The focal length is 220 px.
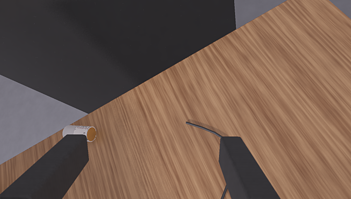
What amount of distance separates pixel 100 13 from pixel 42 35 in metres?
0.159

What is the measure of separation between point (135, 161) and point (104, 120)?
0.323 ft

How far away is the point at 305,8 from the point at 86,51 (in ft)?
1.889

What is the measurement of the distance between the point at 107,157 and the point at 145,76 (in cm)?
57.2

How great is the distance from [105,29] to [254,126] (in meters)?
0.508

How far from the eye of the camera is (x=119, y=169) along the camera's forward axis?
35.3 cm

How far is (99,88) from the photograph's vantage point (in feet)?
2.784

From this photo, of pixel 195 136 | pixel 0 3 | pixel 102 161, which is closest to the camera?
pixel 195 136

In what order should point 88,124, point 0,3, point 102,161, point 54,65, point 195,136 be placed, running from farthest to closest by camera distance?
point 54,65, point 0,3, point 88,124, point 102,161, point 195,136

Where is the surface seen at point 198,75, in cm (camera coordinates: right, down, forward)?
(3.9, -4.0, 36.9)

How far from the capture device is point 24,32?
0.547 meters

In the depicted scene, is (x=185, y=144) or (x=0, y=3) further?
(x=0, y=3)

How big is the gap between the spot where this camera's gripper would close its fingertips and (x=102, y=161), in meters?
0.291

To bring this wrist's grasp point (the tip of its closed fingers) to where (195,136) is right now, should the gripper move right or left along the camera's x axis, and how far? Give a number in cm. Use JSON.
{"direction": "right", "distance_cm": 4.1}

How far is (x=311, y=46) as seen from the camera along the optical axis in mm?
331

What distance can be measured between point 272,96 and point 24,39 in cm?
59.5

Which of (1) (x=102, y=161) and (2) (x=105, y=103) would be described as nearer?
(1) (x=102, y=161)

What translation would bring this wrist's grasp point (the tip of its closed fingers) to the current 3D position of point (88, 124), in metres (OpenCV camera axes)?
(-0.146, 0.020, 0.291)

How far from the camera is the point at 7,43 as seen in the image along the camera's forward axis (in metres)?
0.552

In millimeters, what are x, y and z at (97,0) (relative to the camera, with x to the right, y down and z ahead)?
(-195, -249, 555)

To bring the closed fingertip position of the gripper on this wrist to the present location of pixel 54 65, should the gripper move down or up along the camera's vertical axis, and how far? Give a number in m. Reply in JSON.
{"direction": "up", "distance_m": 0.129}

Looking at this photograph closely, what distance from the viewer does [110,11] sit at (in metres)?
0.594

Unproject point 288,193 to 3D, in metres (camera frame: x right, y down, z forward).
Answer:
(0.142, 0.117, 0.276)

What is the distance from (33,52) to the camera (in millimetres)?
604

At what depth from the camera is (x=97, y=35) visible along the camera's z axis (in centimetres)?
64.2

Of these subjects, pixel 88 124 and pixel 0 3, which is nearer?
pixel 88 124

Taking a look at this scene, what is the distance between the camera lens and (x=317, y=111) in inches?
11.77
